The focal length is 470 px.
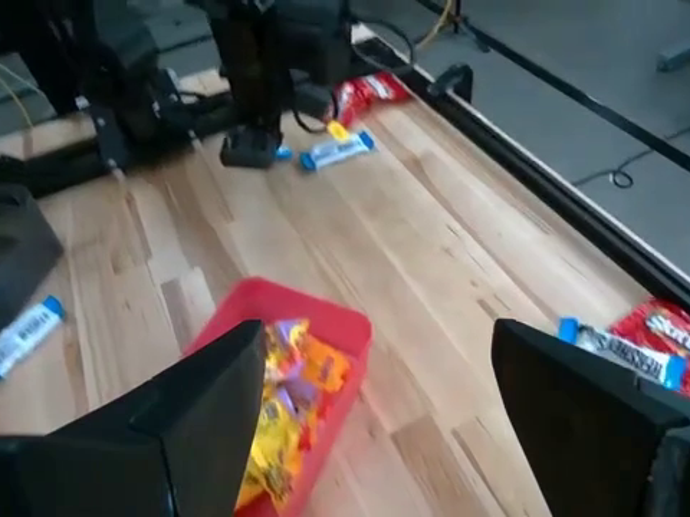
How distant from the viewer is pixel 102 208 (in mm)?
571

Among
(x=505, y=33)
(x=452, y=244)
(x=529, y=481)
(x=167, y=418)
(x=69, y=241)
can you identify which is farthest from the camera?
(x=505, y=33)

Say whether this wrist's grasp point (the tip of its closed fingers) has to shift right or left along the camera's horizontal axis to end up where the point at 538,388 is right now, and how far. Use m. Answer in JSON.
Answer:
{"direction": "right", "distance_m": 0.026}

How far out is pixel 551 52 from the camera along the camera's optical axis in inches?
91.73

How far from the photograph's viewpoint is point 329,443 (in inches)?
13.72

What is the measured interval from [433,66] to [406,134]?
6.366 ft

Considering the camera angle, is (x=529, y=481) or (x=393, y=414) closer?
(x=529, y=481)

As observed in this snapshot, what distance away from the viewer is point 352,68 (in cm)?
70.6

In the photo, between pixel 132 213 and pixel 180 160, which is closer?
pixel 132 213

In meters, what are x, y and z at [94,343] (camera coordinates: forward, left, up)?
(0.446, 0.244, -0.083)

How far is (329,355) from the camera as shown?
405 millimetres

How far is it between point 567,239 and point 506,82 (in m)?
1.970

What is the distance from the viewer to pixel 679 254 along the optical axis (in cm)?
148.6

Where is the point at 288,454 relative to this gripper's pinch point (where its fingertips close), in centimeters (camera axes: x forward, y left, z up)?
(20.9, 4.9, -11.6)

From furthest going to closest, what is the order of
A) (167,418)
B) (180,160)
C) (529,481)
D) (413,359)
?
(180,160), (413,359), (529,481), (167,418)

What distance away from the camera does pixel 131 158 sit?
0.603 m

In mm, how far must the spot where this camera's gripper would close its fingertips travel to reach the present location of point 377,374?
303

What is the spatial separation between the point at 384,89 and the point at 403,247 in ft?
0.961

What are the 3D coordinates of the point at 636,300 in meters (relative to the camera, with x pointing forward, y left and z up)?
(0.423, -0.265, -0.039)

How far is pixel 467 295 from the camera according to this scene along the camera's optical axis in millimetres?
444

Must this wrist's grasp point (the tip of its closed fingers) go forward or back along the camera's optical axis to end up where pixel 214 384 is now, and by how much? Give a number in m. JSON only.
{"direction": "back", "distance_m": 0.036}

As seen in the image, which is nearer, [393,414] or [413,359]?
[393,414]

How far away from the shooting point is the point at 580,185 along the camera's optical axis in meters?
1.720

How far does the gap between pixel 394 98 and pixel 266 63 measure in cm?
26.9

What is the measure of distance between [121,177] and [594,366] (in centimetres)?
63.2

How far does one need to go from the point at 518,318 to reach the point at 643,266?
0.410 feet

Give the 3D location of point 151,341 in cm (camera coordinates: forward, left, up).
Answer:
(44.3, 18.6, -7.9)
